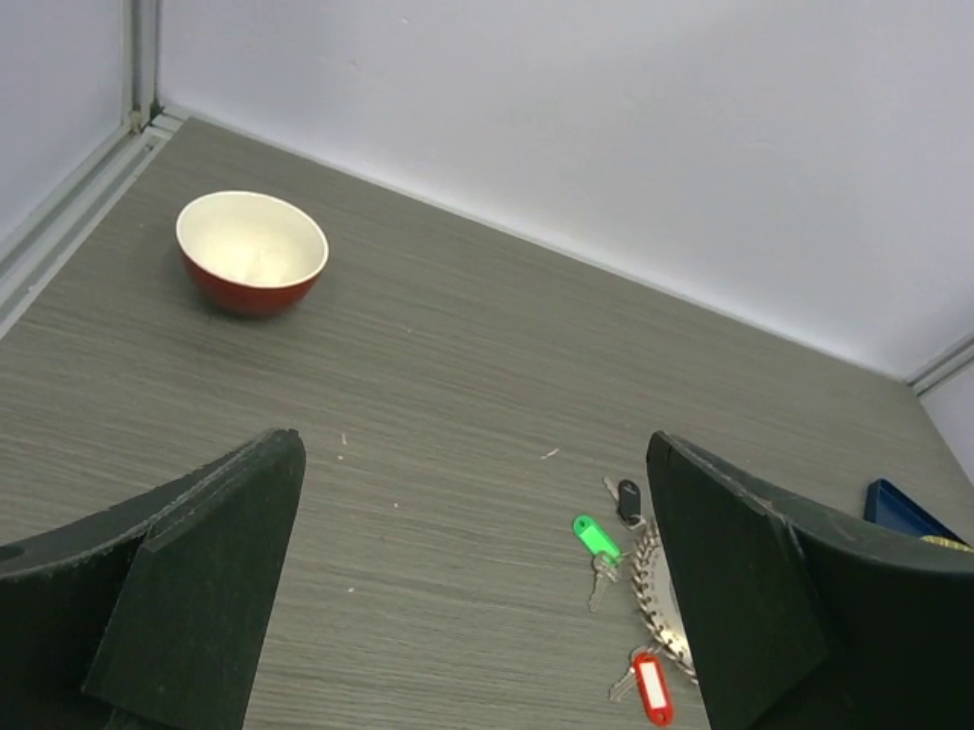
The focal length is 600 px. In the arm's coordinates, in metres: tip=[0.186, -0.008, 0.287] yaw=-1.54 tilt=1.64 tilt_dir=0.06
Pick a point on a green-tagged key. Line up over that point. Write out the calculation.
Green-tagged key: pixel (586, 528)
Going straight down, the gripper lands at: (291, 717)
Gap right in the picture ≈ 0.209 m
Gap up in the picture ≈ 0.159 m
Picture right, in the arm's axes = (cos(yaw), sin(yaw)) = (cos(-1.54), sin(-1.54)) = (0.031, -1.000)
Picture up, in the arm's axes = (-sin(yaw), cos(yaw)) = (1.000, 0.031)
Move = gap right × picture right + gap up × picture up = 0.209 × (0.031, -1.000) + 0.159 × (1.000, 0.031) = (0.165, -0.204) m
Target = tip + move = (0.186, -0.008) + (0.165, -0.204) = (0.351, -0.212) m
Length of the move = √(0.165² + (-0.204)²) = 0.262 m
Lined up before the move (within 0.02 m)? 0.262 ≥ 0.02, so no
